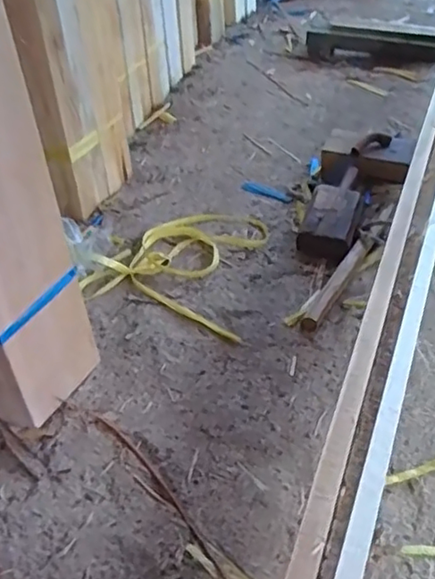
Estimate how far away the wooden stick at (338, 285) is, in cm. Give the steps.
Opposite edges: (365, 243), (303, 330)
Actual size: about 23.1 cm
Size in pixels = sqrt((365 - 303)^2 + (330 - 243)^2) = 107 px
Focal length: about 610 px
Distance = focal length * actual size / size in pixels = 610 * 23.1 / 107 = 131.7 cm
